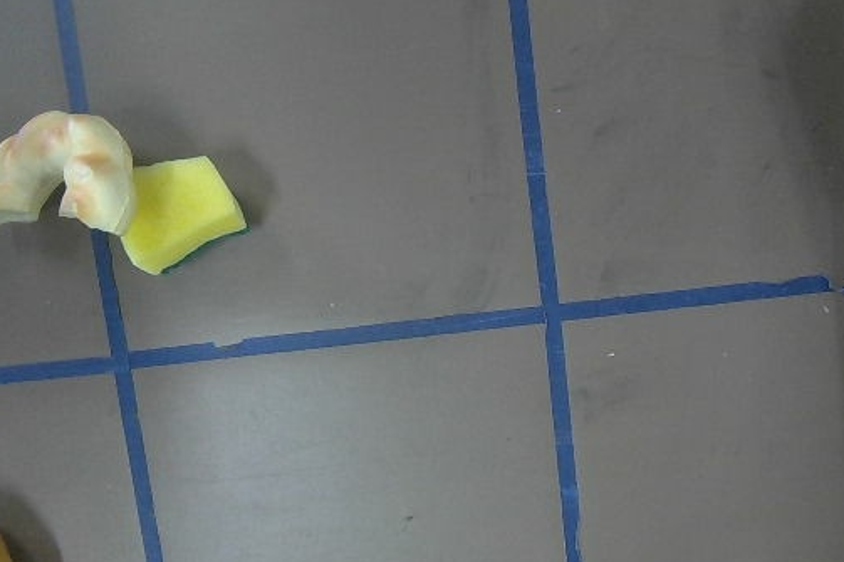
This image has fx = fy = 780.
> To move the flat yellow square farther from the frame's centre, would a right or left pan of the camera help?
right
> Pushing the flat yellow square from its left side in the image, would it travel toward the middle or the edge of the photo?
the middle
